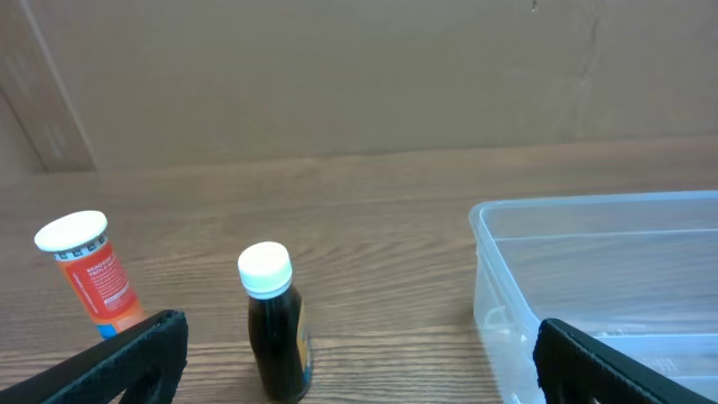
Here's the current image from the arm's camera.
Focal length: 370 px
The container @ 597,262 doesn't move. Which way, right or left, does the brown bottle need to travel in the image to reach it? Answer: right
in the picture, is the brown bottle down or up relative to the container @ 597,262? Answer: down
Would 7.7 cm of travel straight ahead put the fingertips short of the container @ 597,262? (yes/no) Answer: yes
